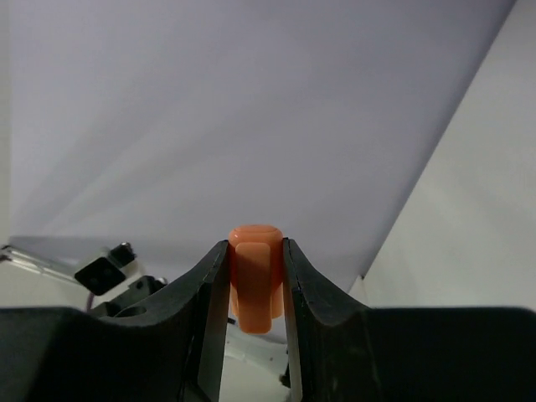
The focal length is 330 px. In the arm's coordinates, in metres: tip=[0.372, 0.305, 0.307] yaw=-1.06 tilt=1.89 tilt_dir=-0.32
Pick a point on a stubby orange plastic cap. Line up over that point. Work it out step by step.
Stubby orange plastic cap: pixel (254, 285)
Spot straight below the gripper: right of the picture
Offset right in the picture ≈ -0.012 m
Offset up in the picture ≈ -0.019 m
Picture right, in the arm's axes = (cos(yaw), sin(yaw)) = (cos(-1.06), sin(-1.06)) = (0.489, -0.872)
Picture up, in the arm's axes = (-sin(yaw), cos(yaw)) = (0.872, 0.489)
Move = offset right · picture right + offset up · picture up = -0.012 · (0.489, -0.872) + (-0.019) · (0.872, 0.489) = (-0.022, 0.001) m
New position = tip + move = (0.372, 0.305) + (-0.022, 0.001) = (0.350, 0.306) m
Distance to move = √((-0.022)² + 0.001²) = 0.022 m
Lined up to begin with (within 0.02 m)? 0.022 ≥ 0.02, so no
